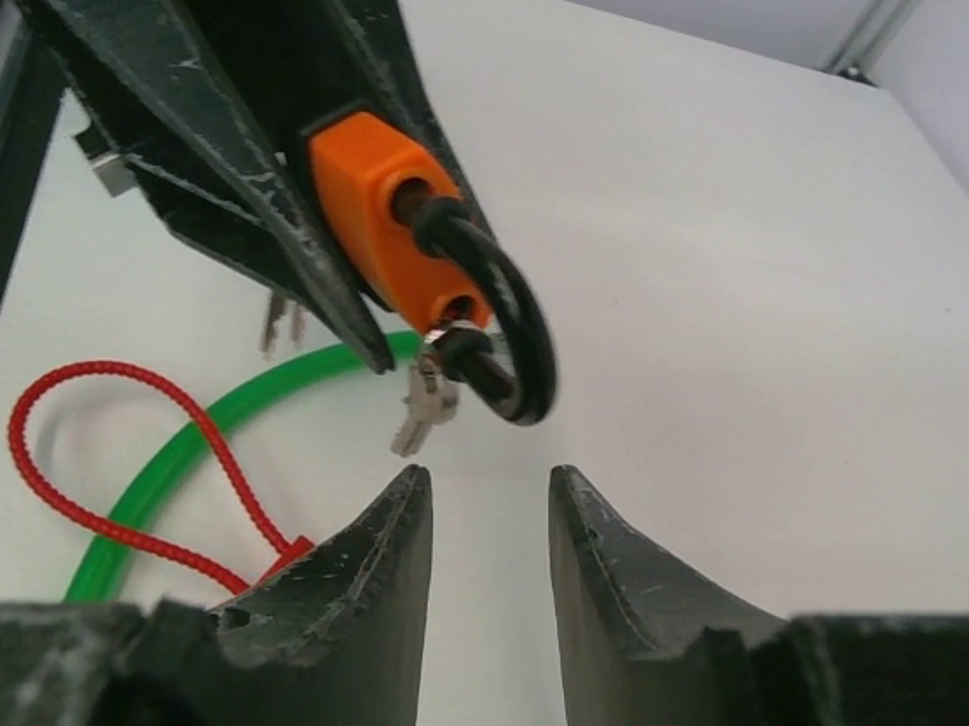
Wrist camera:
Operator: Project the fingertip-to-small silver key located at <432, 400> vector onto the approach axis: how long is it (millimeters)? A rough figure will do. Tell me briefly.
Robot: Close to 17 mm.
